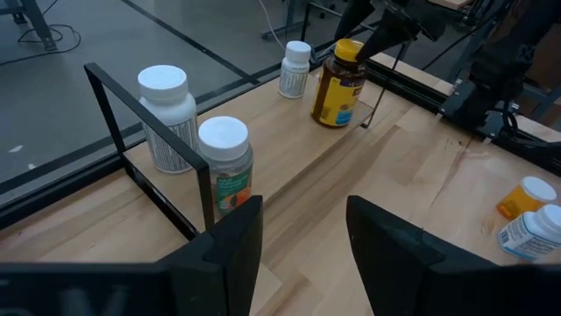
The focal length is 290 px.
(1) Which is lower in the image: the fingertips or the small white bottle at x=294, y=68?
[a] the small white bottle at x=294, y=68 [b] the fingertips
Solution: b
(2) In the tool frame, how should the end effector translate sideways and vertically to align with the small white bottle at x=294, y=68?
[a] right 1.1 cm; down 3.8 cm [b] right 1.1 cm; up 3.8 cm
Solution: b
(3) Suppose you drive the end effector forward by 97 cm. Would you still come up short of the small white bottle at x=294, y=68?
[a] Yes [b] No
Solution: b
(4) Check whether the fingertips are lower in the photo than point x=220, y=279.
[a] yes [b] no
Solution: b
